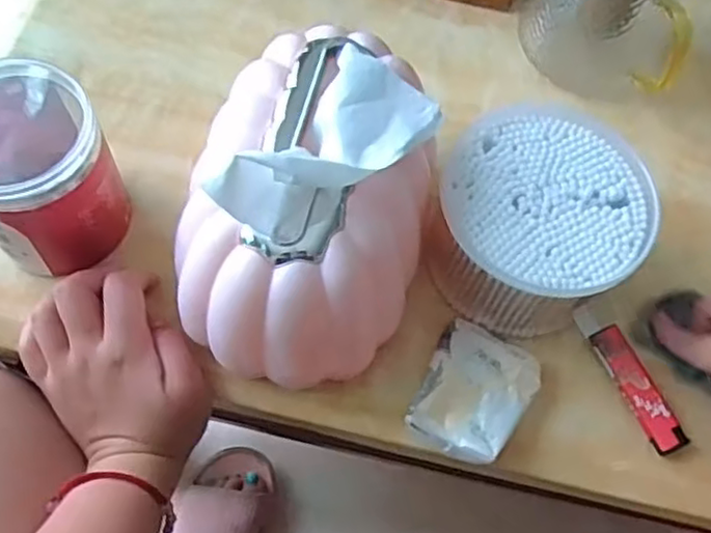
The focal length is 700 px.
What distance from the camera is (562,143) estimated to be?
1.360 feet

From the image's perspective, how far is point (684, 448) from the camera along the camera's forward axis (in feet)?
1.349

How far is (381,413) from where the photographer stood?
0.420 metres

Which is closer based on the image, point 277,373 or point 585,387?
point 277,373

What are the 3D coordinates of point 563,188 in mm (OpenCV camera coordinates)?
(118, -45, 402)

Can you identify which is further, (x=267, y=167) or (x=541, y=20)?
(x=541, y=20)

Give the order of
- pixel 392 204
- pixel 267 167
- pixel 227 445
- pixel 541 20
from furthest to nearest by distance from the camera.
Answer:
1. pixel 227 445
2. pixel 541 20
3. pixel 392 204
4. pixel 267 167

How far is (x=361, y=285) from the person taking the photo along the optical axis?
0.347 m

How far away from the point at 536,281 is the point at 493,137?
93 mm

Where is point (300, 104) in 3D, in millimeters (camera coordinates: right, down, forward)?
(-29, -84, 367)

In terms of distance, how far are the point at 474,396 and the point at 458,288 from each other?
71mm

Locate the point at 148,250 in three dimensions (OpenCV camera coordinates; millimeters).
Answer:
(-133, -10, 451)

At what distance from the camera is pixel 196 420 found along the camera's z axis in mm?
404

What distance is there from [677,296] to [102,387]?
0.353m

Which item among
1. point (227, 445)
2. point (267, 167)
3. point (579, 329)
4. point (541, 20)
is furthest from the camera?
point (227, 445)

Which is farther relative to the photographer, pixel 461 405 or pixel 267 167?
pixel 461 405

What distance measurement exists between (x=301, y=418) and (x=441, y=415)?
0.276ft

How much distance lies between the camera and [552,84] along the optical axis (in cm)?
52.4

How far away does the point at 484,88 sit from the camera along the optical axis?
1.703 feet

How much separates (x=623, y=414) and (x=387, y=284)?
17.2cm

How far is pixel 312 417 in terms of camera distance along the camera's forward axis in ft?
1.378

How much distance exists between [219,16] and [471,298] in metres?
0.289

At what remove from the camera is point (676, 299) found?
44.9cm
